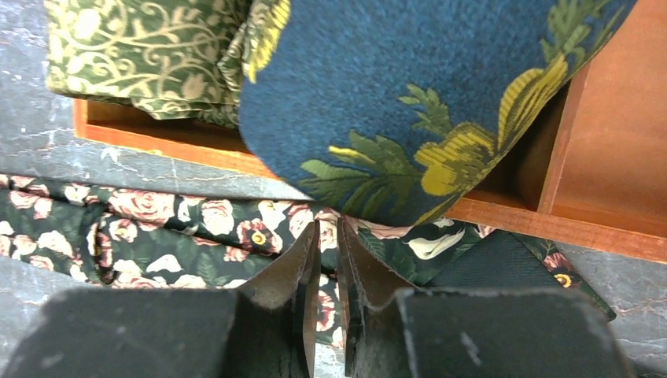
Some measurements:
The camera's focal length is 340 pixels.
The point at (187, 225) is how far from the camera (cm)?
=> Its depth is about 18.3 cm.
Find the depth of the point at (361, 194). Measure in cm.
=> Looks like 5.8 cm.
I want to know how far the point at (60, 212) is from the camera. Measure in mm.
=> Somewhere near 203 mm.
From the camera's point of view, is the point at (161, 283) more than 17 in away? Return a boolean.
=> false
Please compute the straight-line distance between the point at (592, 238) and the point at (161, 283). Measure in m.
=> Roughly 0.196 m.
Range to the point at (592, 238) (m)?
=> 0.089 m.
